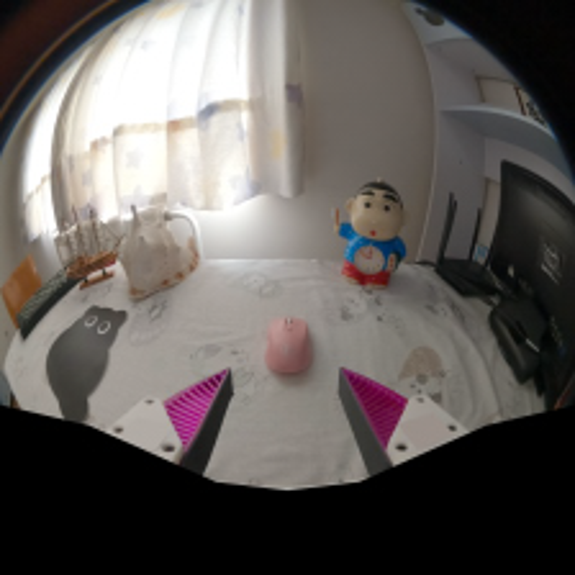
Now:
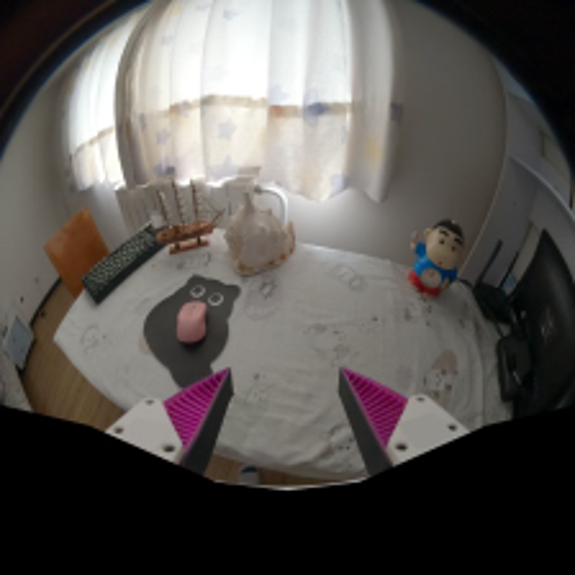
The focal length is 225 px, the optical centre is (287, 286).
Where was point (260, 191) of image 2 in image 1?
[170, 217]
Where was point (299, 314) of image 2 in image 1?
[186, 335]
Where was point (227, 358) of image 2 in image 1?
[102, 390]
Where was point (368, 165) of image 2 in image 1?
[275, 161]
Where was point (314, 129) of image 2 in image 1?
[206, 132]
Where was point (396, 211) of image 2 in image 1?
[321, 210]
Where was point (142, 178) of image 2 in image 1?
[69, 220]
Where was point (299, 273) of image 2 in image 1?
[196, 289]
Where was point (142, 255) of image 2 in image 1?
[57, 291]
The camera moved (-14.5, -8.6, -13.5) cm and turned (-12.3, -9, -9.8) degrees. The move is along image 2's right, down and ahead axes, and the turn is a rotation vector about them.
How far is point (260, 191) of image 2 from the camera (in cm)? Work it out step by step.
Match in image 1: (170, 217)
Lens distortion: too large to triangulate
Estimated depth ≈ 80.5 cm
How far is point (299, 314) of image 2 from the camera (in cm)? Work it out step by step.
Match in image 1: (186, 335)
Lens distortion: too large to triangulate
Estimated depth ≈ 51.5 cm
